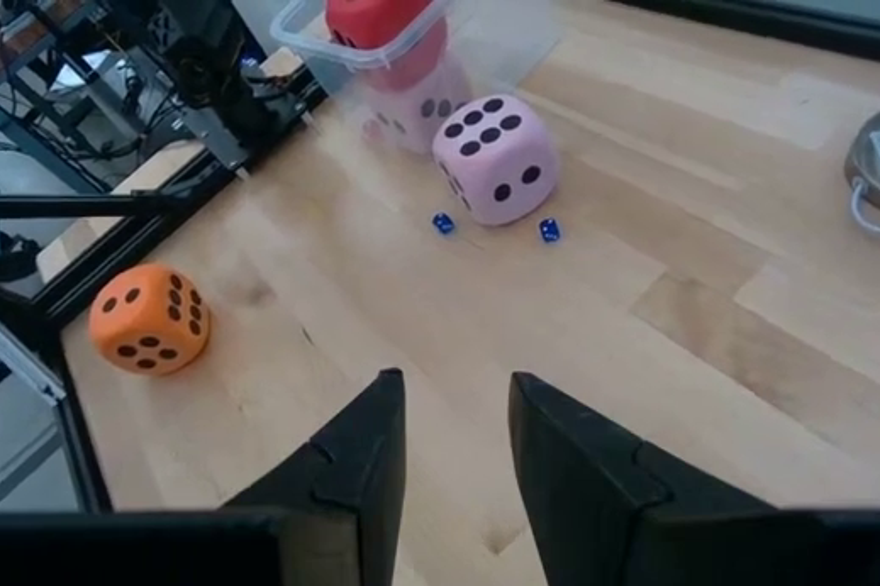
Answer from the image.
### Looking at this photo, which direction (right or left) should the gripper shift to avoid the pink die at pixel (494,151)?
Left.

### In camera terms, the target is the pink die at pixel (494,151): what left/right, up/down and forward/back move should the small blue die at pixel (441,221) make to get there? Give it in centimetres.
Right 3.7 centimetres, up 4.4 centimetres, back 7.4 centimetres.

